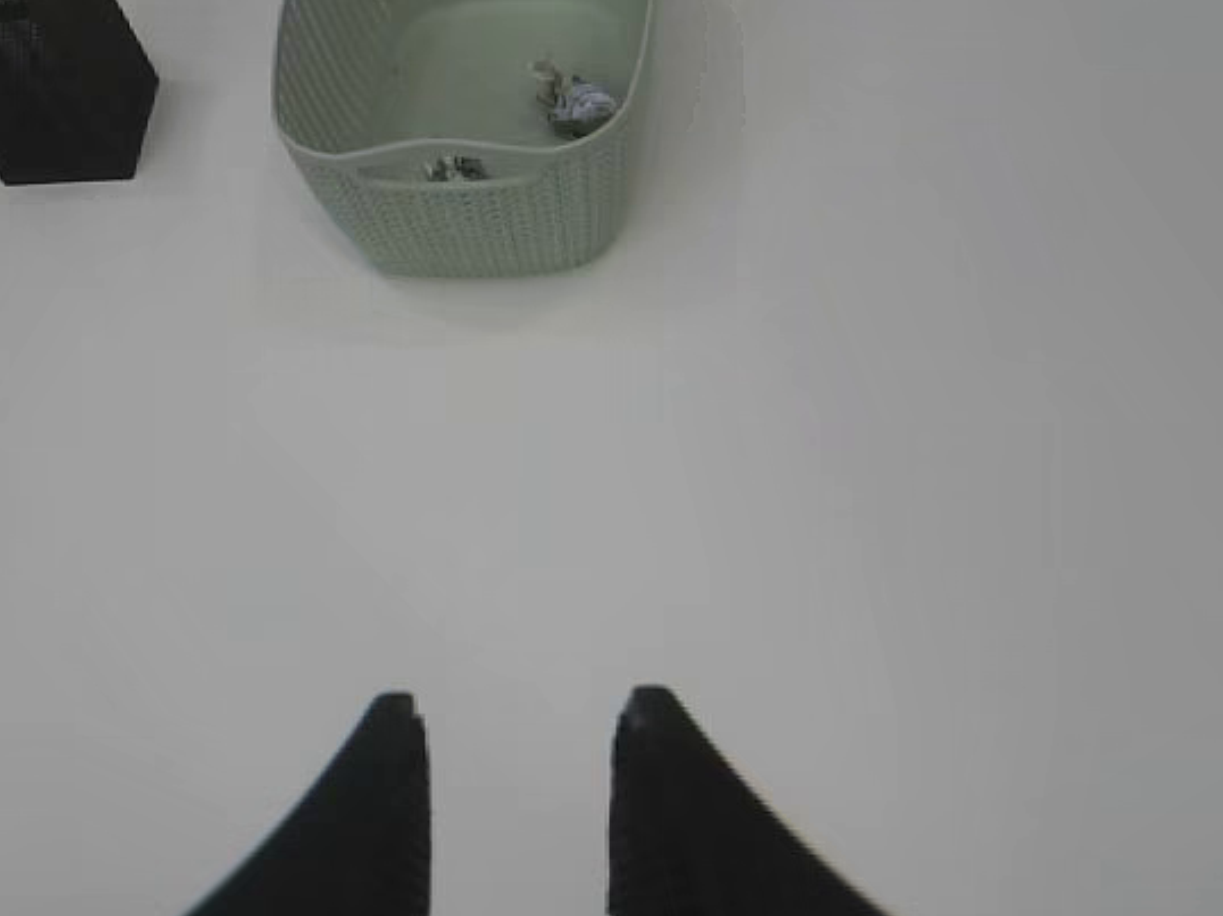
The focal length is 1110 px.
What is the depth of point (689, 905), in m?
0.078
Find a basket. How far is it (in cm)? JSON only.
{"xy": [398, 78], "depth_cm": 56.8}
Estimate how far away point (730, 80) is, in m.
0.540
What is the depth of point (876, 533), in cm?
42.9
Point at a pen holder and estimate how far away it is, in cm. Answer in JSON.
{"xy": [42, 71], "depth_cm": 50.8}
